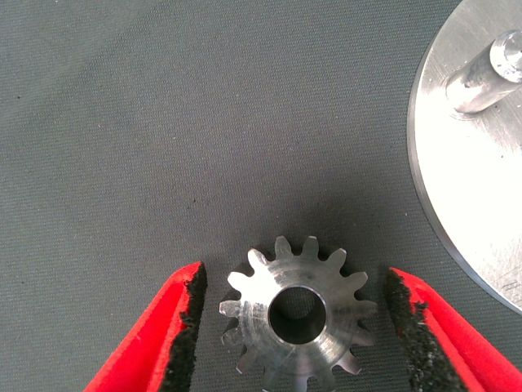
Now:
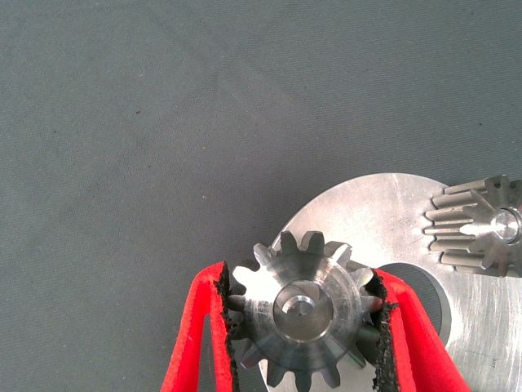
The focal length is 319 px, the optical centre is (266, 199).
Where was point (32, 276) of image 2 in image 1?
[143, 56]
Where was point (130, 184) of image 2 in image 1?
out of view
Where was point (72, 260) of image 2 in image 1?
[187, 41]
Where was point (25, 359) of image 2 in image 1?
[133, 146]
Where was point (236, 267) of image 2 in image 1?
on the gripper
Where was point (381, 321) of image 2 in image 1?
on the gripper
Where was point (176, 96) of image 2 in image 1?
out of view
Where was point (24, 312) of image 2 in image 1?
[132, 94]
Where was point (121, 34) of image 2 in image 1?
out of view
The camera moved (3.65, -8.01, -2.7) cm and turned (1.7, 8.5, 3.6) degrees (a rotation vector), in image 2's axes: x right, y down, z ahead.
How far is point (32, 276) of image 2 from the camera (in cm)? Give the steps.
In image 1: (143, 56)
Lens distortion: small
With the camera's turn undone = (143, 56) rotated by (-1.7, -8.5, -3.6) degrees = (78, 67)
Shift in y = 67 − 276 = -209 px
Pixels from centre = 67 − 199 = -132 px
Depth = (focal length × move down − pixels from centre × move ahead) / shift = (319 × (-8.01) − (-132) × (-2.7)) / (-209) = (-2555.19 − 356.4) / (-209) = -2911.59 / (-209) = 13.9 cm
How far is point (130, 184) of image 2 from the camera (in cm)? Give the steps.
In image 1: out of view, so can't triangulate
Estimated depth ≈ 14.6 cm
